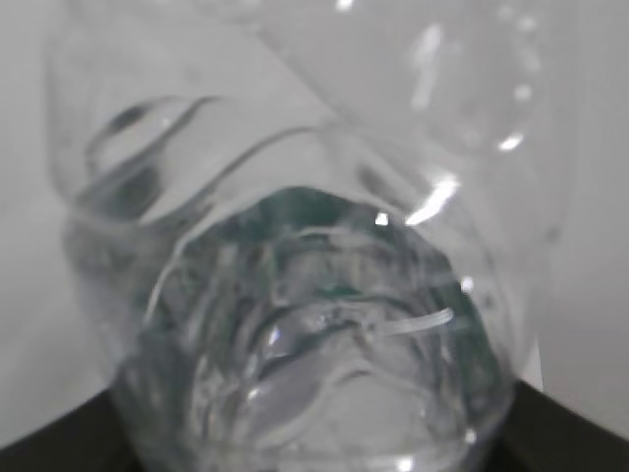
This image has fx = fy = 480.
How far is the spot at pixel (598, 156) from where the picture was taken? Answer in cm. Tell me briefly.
Relative to the camera, the spot at pixel (598, 156) sits at a depth of 44.5 centimetres.

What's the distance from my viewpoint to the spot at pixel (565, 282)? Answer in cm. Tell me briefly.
The spot at pixel (565, 282) sits 52.9 centimetres from the camera.

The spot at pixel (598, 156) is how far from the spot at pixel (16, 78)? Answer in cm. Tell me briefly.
The distance from the spot at pixel (16, 78) to the spot at pixel (598, 156) is 46.1 centimetres.

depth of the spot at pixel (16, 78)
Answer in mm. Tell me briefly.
From where the picture was taken, the spot at pixel (16, 78) is about 275 millimetres away.

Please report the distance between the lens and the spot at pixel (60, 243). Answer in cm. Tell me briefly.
The z-distance from the camera to the spot at pixel (60, 243) is 23.9 centimetres.

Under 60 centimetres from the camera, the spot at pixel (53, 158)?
Yes

